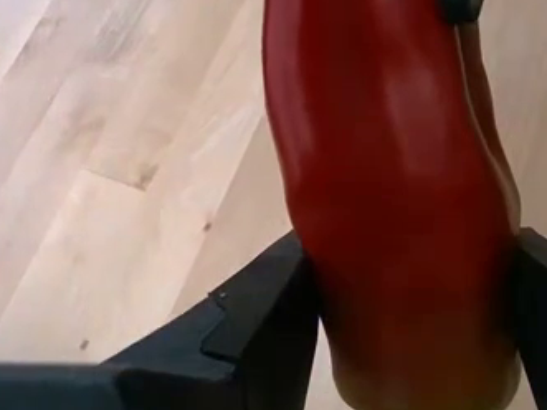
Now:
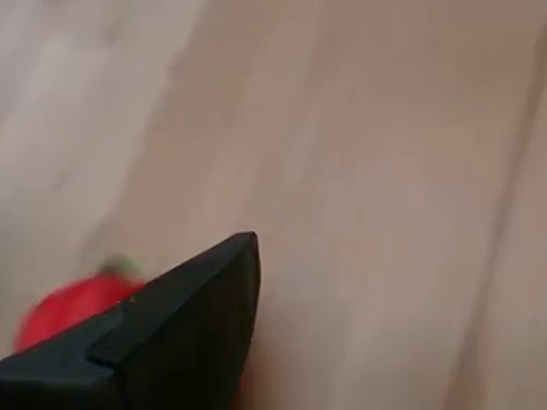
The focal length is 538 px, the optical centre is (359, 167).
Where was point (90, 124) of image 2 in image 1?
[123, 274]
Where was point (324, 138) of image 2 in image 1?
hidden
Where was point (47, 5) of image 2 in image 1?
[79, 128]
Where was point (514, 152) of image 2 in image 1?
out of view
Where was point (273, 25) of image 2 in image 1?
hidden
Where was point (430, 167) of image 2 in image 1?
hidden
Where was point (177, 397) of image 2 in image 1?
on the gripper
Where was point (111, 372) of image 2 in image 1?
on the gripper
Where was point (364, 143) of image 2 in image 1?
hidden
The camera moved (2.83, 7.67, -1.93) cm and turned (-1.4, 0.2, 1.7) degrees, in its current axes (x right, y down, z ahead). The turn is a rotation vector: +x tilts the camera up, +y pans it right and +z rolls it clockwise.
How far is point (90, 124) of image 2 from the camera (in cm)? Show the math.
Match in image 1: (123, 274)
Lens distortion: small
Corrected for the turn = (123, 274) rotated by (1.4, -0.2, -1.7) degrees = (125, 267)
Disparity in y = 267 - 124 = 143 px
Pixels from centre = 267 - 167 = 100 px
Depth = (focal length * move down - pixels from centre * move ahead) / disparity = (538 * 7.67 - 100 * (-1.93)) / 143 = (4126.46 - (-193)) / 143 = 4319.46 / 143 = 30.2 cm
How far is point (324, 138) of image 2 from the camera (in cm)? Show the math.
Match in image 1: hidden, so can't triangulate
Depth: about 26.5 cm
